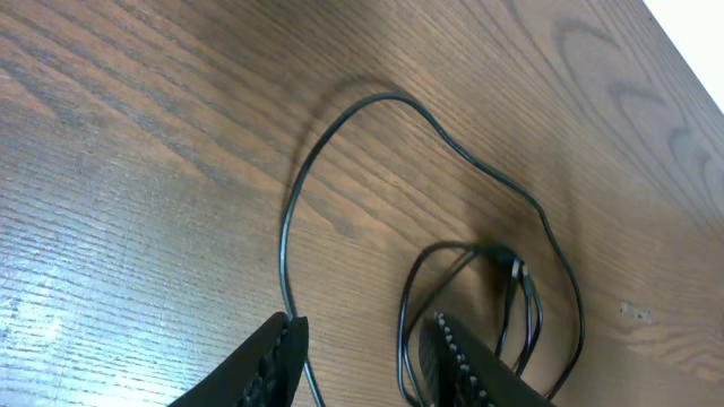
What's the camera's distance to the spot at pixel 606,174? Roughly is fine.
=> About 395 mm
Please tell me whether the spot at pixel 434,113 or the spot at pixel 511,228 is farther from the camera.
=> The spot at pixel 511,228
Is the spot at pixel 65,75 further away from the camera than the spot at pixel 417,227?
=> No
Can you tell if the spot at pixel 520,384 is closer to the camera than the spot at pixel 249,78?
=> Yes
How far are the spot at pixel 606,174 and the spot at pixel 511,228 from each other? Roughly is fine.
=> About 152 mm
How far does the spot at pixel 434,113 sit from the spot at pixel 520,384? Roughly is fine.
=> About 242 mm
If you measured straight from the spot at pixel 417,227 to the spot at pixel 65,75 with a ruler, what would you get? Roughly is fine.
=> About 231 mm
